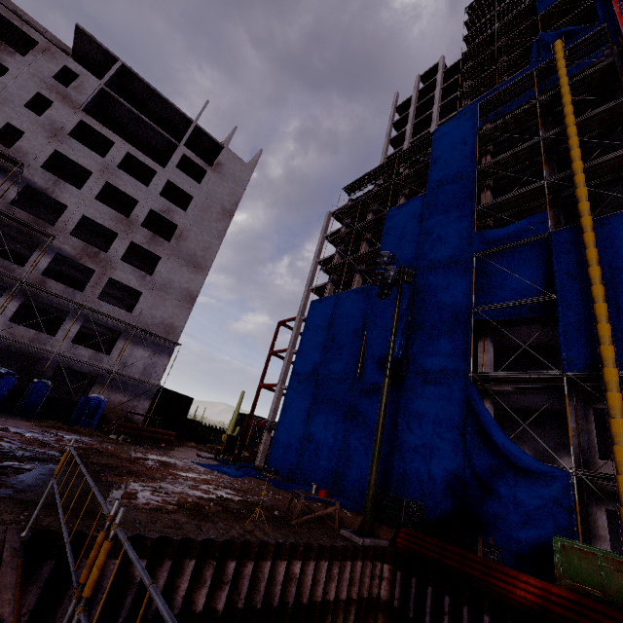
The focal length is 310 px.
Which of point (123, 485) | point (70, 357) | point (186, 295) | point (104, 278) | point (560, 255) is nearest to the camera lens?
point (123, 485)

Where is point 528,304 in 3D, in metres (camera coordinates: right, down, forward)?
(11.67, -0.39, 16.78)

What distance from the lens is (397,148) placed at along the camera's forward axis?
48.6m

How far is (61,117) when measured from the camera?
26766 millimetres

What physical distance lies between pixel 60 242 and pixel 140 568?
102 feet

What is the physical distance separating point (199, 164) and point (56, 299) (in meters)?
20.0

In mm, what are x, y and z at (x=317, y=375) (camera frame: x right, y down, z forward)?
(525, 5290, 25844)

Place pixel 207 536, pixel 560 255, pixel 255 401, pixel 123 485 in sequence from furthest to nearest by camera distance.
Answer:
pixel 255 401
pixel 560 255
pixel 123 485
pixel 207 536

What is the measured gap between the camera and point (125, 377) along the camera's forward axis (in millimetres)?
25172

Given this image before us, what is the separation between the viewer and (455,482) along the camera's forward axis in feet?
49.2

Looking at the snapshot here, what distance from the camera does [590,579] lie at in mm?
8867

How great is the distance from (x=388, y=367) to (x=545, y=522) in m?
8.24

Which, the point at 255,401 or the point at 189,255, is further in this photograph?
the point at 255,401

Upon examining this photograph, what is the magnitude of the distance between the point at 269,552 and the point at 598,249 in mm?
18814

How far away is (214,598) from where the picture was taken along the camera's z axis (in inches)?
263

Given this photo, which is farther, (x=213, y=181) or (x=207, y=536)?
(x=213, y=181)

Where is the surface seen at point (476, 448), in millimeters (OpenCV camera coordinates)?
(7920, 6565, 14953)

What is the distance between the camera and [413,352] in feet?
65.7

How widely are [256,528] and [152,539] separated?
11.8ft

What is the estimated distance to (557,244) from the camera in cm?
1650

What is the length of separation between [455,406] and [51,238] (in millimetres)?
30062

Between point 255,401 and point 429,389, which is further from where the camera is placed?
point 255,401

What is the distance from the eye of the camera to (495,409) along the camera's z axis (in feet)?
65.4
